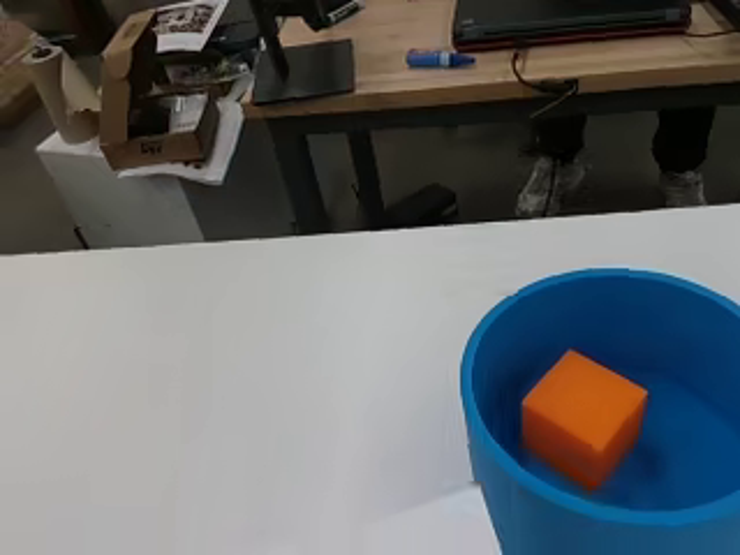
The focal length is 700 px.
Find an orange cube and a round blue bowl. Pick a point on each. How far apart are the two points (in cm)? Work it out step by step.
Orange cube: pixel (583, 415), depth ~ 40.6 cm
Round blue bowl: pixel (498, 382), depth ~ 43.6 cm
Difference across the image ~ 4.6 cm
Depth difference = 43.6 - 40.6 = 3.0 cm
Distance = sqrt(difference across the image**2 + depth difference**2) = sqrt(4.6**2 + 3.0**2) = 5.5 cm
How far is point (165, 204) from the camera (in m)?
1.58
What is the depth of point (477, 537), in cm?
23.2
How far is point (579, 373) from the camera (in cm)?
42.7
